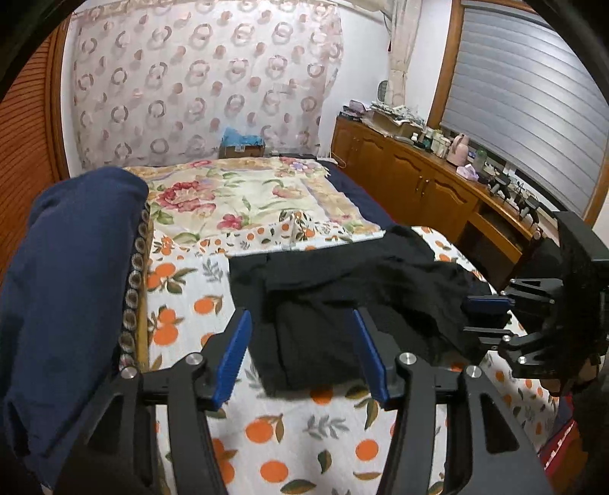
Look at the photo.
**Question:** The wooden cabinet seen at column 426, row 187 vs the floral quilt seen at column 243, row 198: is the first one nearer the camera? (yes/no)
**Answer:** no

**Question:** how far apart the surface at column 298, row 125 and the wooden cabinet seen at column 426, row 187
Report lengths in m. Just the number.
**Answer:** 1.204

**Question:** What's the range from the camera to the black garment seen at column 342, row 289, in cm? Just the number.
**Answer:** 20.9

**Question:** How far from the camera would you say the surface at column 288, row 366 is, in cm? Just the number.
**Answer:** 17.3

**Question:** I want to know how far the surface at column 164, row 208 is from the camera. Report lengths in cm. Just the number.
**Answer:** 79.1

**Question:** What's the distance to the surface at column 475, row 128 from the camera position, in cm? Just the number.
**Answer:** 120.2

